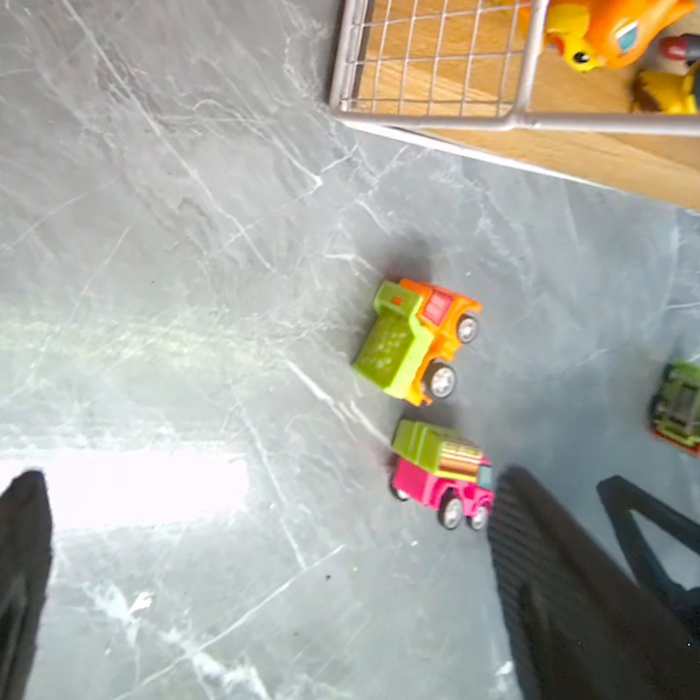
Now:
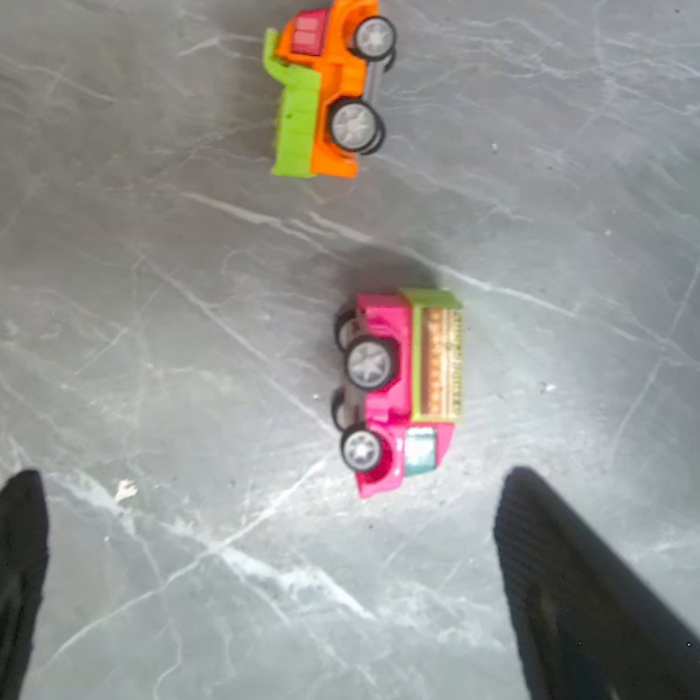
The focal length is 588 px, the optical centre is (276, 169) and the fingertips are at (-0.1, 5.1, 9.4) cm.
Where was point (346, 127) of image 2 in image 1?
[438, 381]
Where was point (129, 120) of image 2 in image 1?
[275, 290]
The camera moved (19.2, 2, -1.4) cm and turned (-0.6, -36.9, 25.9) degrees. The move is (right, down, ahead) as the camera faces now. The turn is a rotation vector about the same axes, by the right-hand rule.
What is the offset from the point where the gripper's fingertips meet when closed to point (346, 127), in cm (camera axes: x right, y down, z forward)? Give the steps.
In image 1: (438, 381)
Lens distortion: small
Corrected for the turn = (438, 381) rotated by (0.6, 36.9, -25.9) degrees = (1183, 235)
Parallax in x = 1183 - 346 = 837 px
Pixels from centre = 1183 - 276 = 907 px
Depth = (focal length * move right - pixels from centre * move ahead) / parallax = (588 * 19.2 - 907 * (-1.4)) / 837 = (11289.6 - (-1269.8)) / 837 = 12559.4 / 837 = 15.0 cm
Right of the camera = (x - centre x) * depth / focal length = (346 - 276) * 15.0 / 588 = 1.8 cm
Down from the camera = (y - centre y) * depth / focal length = (127 - 169) * 15.0 / 588 = -1.1 cm
Offset = (right, down, depth) - fingertips = (1.8, -1.1, 15.0) - (-0.1, 5.1, 9.4) = (1.9, -6.2, 5.6) cm
Between the fingers? no
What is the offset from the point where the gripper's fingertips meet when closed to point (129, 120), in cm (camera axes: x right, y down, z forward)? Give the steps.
In image 1: (275, 290)
Lens distortion: small
Corrected for the turn = (275, 290) rotated by (0.6, 36.9, -25.9) degrees = (776, 198)
Parallax in x = 776 - 129 = 647 px
Pixels from centre = 776 - 276 = 500 px
Depth = (focal length * move right - pixels from centre * move ahead) / parallax = (588 * 19.2 - 500 * (-1.4)) / 647 = (11289.6 - (-700)) / 647 = 11989.6 / 647 = 18.5 cm
Right of the camera = (x - centre x) * depth / focal length = (129 - 276) * 18.5 / 588 = -4.6 cm
Down from the camera = (y - centre y) * depth / focal length = (120 - 169) * 18.5 / 588 = -1.5 cm
Offset = (right, down, depth) - fingertips = (-4.6, -1.5, 18.5) - (-0.1, 5.1, 9.4) = (-4.5, -6.6, 9.1) cm
Between the fingers? no
